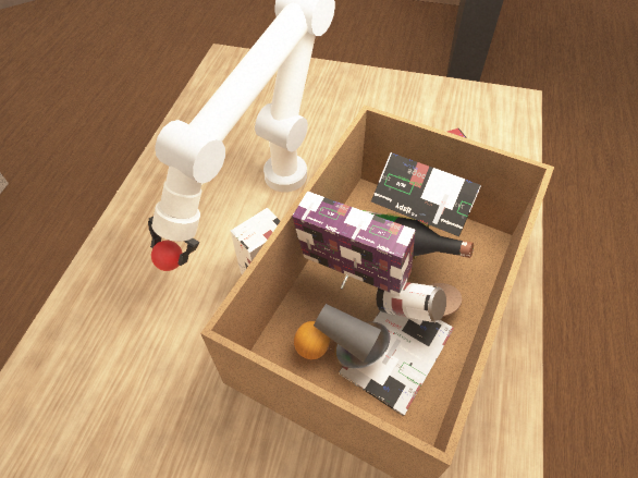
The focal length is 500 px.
the cup @ (347, 331) depth value = 90 cm.
the box @ (426, 194) compared to point (221, 260), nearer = The box @ (426, 194).
measured distance the box @ (426, 194) to the book @ (402, 360) = 32 cm.
point (360, 339) camera range = 89 cm.
distance from camera to the book @ (402, 360) = 96 cm.
